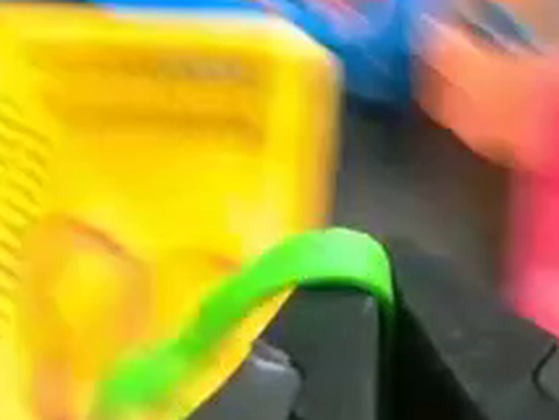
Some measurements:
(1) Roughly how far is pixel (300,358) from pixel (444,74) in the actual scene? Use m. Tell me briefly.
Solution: Roughly 0.207 m.
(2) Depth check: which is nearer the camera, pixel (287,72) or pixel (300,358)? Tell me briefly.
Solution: That would be pixel (300,358).
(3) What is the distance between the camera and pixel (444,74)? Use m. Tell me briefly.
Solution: It's about 0.267 m away.
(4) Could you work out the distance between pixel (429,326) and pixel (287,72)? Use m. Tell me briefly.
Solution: I get 0.199 m.
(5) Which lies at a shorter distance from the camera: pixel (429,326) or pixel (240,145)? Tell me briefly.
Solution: Pixel (429,326) is in front.
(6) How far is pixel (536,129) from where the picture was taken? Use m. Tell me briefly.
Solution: The camera is 0.278 m from pixel (536,129).
